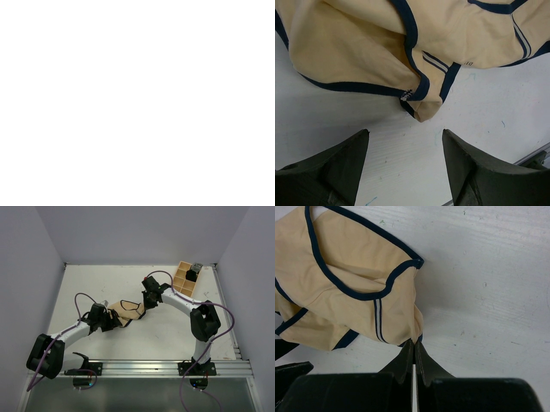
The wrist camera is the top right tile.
Robot self-check: advance 0.0097 m in gripper direction; still short of the underwear at (361, 47)? Write 1 for yes and 0 for no.
1
How far do I shift left or right to line up with the underwear at (361, 47)? Answer in m. Use a full sentence.
To line the gripper up with the underwear at (361, 47), it needs to move 0.028 m to the left.
